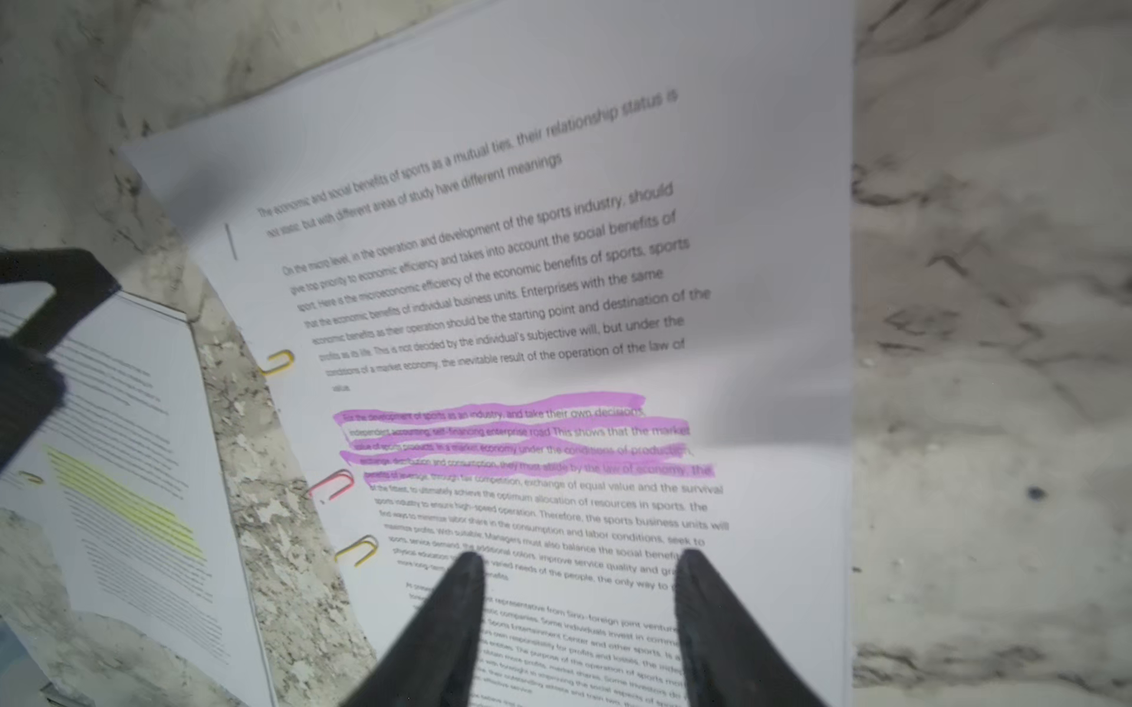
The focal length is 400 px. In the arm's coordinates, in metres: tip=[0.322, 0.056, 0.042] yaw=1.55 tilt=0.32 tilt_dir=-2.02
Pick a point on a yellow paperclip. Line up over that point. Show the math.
Yellow paperclip: pixel (367, 538)
Going straight down, the gripper lands at: (606, 475)
Error right in the image ≈ -0.113 m
Error up in the image ≈ -0.058 m
Image right, in the arm's axes = (cos(yaw), sin(yaw)) = (cos(1.55), sin(1.55)) = (0.021, 1.000)
Image up, in the arm's axes = (-sin(yaw), cos(yaw)) = (-1.000, 0.021)
Move = error right × image right + error up × image up = -0.113 × (0.021, 1.000) + (-0.058) × (-1.000, 0.021) = (0.056, -0.114) m
Goal = tip + move = (0.322, 0.056) + (0.056, -0.114) = (0.378, -0.058) m
Length of the move = √(0.056² + (-0.114)²) = 0.127 m
Lined up to begin with (within 0.02 m)? 0.127 ≥ 0.02, so no
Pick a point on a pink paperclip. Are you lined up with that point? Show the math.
Pink paperclip: pixel (339, 475)
Going straight down, the gripper lands at: (606, 475)
Error right in the image ≈ -0.120 m
Error up in the image ≈ -0.027 m
Image right, in the arm's axes = (cos(yaw), sin(yaw)) = (cos(1.55), sin(1.55)) = (0.021, 1.000)
Image up, in the arm's axes = (-sin(yaw), cos(yaw)) = (-1.000, 0.021)
Move = error right × image right + error up × image up = -0.120 × (0.021, 1.000) + (-0.027) × (-1.000, 0.021) = (0.024, -0.121) m
Goal = tip + move = (0.322, 0.056) + (0.024, -0.121) = (0.346, -0.065) m
Length of the move = √(0.024² + (-0.121)²) = 0.123 m
Lined up (within 0.02 m)? 0.123 ≥ 0.02, so no
